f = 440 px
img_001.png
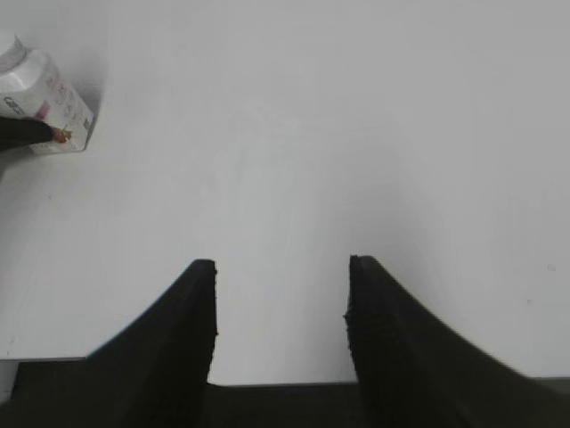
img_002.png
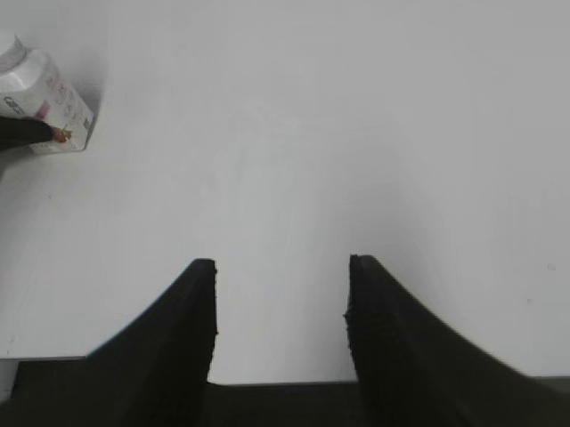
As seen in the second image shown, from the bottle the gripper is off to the right.
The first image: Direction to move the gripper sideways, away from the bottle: right.
